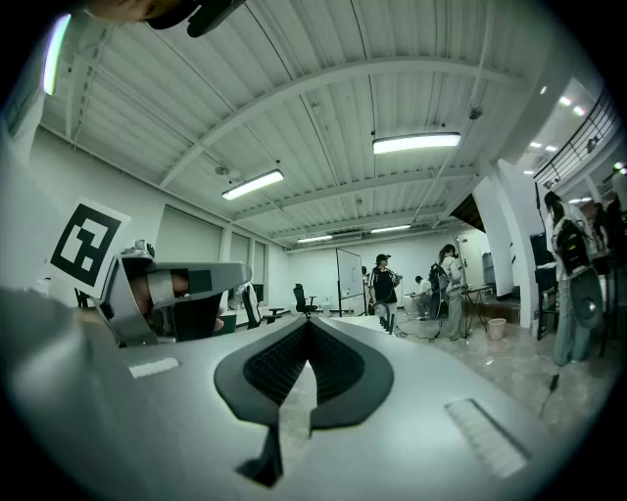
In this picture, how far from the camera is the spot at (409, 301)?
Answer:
About 384.8 cm
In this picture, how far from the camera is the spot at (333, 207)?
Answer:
About 350.0 cm
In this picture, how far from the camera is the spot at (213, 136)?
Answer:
About 122.9 cm
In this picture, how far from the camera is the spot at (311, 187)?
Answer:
About 268.8 cm
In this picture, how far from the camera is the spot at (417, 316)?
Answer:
About 314.7 cm
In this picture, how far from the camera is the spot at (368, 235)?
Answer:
About 485.7 cm
